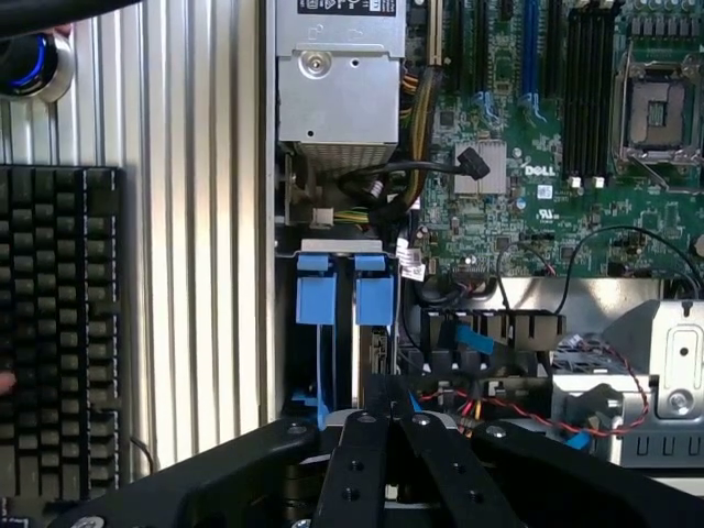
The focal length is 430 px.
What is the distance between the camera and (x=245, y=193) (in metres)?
0.394

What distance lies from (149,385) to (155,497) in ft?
1.221

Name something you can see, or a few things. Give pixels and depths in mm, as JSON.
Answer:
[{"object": "green motherboard", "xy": [529, 165], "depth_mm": 379}, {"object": "grey power supply", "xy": [337, 95], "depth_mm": 225}, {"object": "slatted table", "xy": [186, 275], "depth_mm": 400}, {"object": "black keyboard", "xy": [62, 329], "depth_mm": 367}, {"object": "disk", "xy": [329, 298], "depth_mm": 245}]

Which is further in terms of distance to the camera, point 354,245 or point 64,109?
point 64,109

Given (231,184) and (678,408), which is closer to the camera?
(678,408)

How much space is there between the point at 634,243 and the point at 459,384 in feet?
0.719

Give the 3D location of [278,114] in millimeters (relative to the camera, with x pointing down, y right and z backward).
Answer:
(-80, -38, -226)

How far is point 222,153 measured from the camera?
39.2 cm

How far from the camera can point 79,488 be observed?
1.233 feet

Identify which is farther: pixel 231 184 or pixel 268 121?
pixel 231 184

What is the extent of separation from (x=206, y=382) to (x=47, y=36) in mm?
330

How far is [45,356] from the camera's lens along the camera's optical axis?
36.9 centimetres

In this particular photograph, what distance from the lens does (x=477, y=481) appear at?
8.1cm

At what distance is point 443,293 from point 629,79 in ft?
0.805

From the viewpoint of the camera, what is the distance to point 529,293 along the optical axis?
1.302ft

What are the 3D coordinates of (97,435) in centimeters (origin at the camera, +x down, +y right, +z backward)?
(14.5, -22.2, -37.3)

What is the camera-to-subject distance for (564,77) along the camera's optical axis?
37.0 centimetres

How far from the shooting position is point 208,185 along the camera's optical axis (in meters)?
0.394
